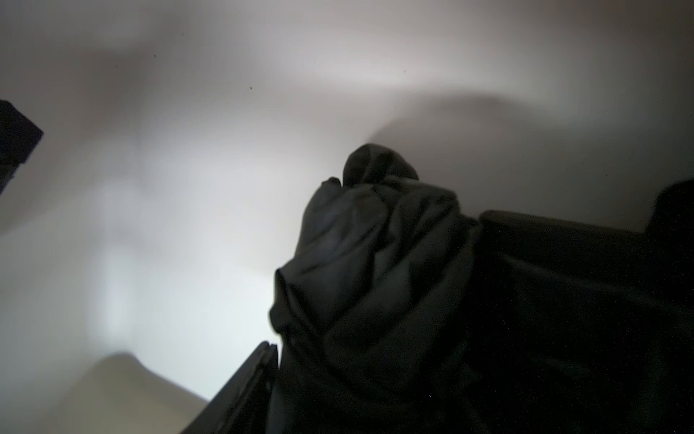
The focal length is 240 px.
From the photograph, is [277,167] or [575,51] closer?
[575,51]

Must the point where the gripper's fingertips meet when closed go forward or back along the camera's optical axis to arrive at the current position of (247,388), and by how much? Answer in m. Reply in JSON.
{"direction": "back", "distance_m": 0.024}

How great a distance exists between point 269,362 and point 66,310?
173mm

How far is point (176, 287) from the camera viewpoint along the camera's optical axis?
155 millimetres

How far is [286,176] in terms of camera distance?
122mm

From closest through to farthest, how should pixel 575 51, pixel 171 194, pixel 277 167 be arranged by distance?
pixel 575 51, pixel 277 167, pixel 171 194

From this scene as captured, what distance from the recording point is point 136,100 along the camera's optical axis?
0.467 ft

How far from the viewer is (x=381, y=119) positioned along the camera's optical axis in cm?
10.5

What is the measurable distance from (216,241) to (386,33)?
0.427 ft

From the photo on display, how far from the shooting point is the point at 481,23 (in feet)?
0.295

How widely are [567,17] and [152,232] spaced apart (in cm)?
22.5

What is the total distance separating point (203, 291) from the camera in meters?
0.149

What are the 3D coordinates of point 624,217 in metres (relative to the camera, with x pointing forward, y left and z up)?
(0.089, -0.102, -0.001)

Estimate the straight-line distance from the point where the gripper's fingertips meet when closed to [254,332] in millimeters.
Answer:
75

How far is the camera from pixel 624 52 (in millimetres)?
82

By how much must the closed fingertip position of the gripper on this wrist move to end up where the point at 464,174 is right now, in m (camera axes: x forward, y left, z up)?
(0.006, -0.048, 0.066)

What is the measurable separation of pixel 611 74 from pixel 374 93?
0.269ft

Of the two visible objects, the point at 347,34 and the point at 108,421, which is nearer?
the point at 347,34

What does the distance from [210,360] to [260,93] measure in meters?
0.155

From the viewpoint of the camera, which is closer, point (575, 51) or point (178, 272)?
point (575, 51)

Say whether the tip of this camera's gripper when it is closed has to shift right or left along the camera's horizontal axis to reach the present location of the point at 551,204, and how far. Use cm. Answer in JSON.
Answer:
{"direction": "right", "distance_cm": 7.8}

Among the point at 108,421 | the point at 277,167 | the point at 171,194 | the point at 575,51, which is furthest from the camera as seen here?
the point at 108,421

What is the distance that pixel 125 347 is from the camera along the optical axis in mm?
179

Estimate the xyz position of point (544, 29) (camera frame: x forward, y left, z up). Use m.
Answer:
(0.086, -0.070, 0.061)

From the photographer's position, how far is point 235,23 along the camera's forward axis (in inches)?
4.60

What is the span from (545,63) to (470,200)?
51 millimetres

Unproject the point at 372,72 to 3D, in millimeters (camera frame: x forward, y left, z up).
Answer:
(102, -10, 56)
